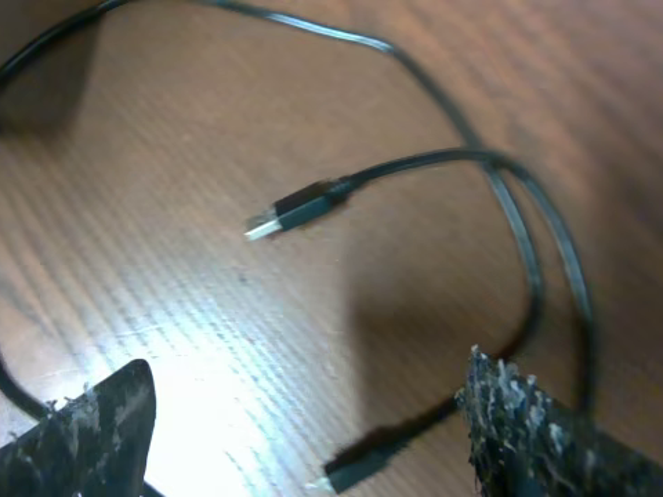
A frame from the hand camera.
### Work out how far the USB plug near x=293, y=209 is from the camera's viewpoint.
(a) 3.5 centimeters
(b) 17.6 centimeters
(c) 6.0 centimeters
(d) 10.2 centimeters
(b)

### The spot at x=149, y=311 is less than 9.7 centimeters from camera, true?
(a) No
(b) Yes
(a)

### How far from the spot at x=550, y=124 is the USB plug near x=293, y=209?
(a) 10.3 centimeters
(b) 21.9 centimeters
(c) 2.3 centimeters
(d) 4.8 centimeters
(a)

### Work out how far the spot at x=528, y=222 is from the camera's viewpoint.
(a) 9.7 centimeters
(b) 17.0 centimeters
(b)

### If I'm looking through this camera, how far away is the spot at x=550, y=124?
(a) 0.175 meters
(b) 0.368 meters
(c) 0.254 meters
(a)

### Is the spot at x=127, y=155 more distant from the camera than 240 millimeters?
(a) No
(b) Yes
(a)

